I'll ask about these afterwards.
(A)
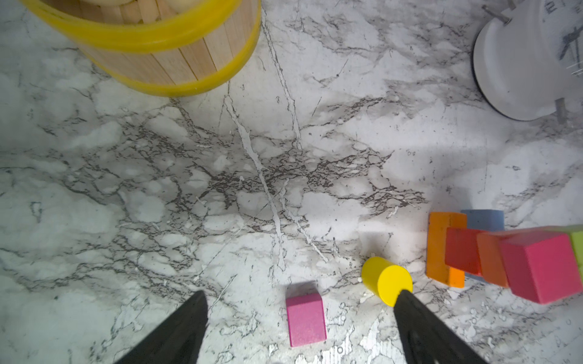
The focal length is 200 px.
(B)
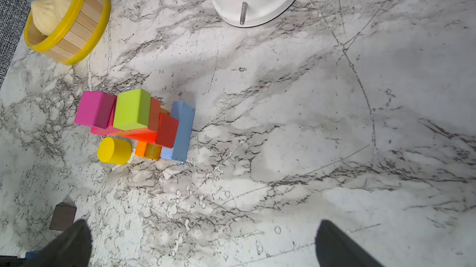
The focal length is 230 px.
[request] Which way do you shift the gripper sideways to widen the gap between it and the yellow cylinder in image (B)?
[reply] right
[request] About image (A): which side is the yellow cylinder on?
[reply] right
